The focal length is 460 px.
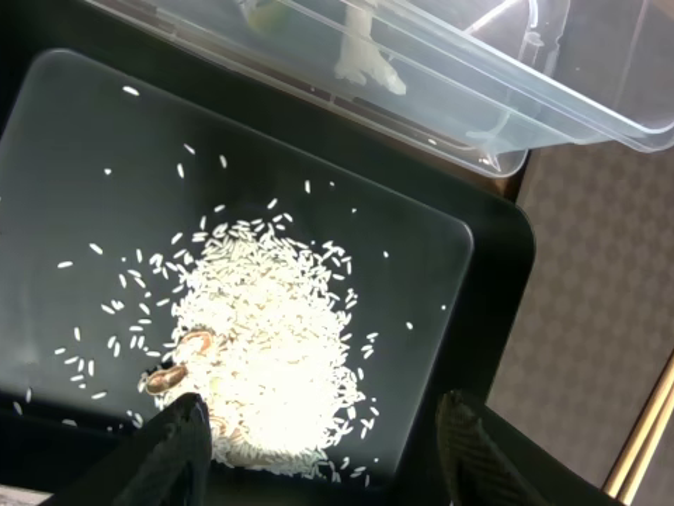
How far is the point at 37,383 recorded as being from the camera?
204 mm

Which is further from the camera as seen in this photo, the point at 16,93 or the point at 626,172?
the point at 626,172

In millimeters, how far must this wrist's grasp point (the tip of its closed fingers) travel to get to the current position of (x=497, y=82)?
137

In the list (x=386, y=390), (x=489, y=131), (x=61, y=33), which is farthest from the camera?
(x=386, y=390)

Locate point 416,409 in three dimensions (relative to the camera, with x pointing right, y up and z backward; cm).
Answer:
(4.7, -9.2, -27.1)

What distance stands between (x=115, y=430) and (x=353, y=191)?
170mm

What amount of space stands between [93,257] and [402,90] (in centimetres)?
16.7

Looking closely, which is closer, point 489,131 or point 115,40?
point 115,40

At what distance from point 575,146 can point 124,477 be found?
1.027 ft

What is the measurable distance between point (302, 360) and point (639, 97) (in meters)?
0.200

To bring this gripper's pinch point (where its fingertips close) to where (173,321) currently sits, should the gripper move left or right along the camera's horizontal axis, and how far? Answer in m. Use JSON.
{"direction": "left", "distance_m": 0.076}

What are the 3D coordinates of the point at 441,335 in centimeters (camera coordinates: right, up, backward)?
(6.2, -4.9, -27.3)

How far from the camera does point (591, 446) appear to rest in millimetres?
316

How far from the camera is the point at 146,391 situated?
0.721ft

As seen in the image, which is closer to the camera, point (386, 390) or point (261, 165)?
point (261, 165)

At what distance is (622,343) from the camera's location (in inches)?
12.59

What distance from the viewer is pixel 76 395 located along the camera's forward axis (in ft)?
0.689

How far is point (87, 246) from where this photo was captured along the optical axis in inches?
8.18

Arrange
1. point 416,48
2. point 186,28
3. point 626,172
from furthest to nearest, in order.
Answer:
point 626,172 > point 186,28 > point 416,48

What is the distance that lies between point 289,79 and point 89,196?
0.111 metres

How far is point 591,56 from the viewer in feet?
0.804

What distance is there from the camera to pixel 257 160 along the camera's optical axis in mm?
231

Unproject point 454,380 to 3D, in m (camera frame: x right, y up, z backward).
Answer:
(0.067, -0.073, -0.262)

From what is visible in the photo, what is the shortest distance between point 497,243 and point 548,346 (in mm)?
88

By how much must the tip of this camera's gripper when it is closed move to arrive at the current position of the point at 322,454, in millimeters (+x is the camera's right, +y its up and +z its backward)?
(-4, -78, -157)

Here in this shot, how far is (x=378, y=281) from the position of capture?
257 mm

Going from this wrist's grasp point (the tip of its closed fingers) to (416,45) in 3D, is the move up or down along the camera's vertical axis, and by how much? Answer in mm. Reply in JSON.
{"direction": "up", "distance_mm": 107}
